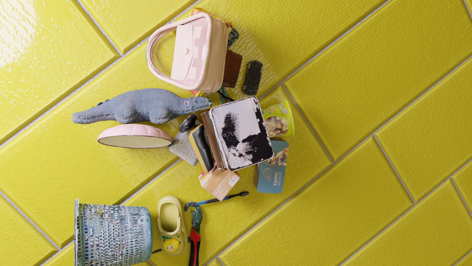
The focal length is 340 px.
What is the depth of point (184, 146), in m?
0.938
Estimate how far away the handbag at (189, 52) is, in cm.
89.5
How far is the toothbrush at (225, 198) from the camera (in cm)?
106.4
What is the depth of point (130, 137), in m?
0.888
